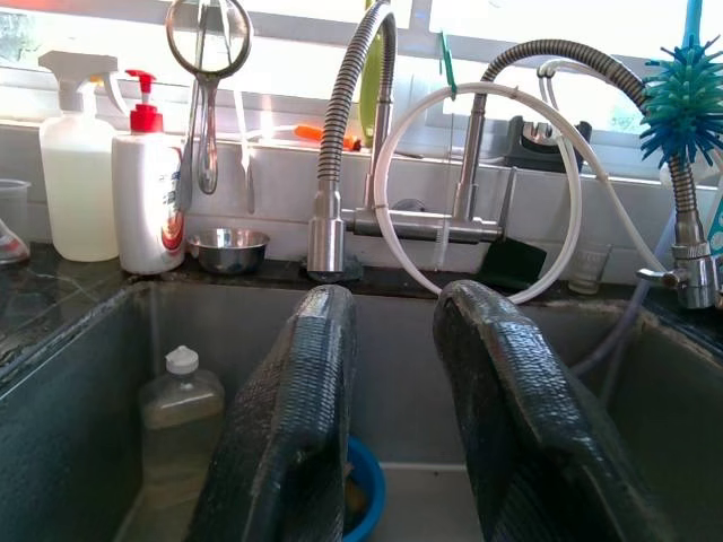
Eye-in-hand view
Q1. Locate any taps and estimate the distance from the camera (cm). Answer in JSON.
A1. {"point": [340, 216], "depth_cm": 28.1}

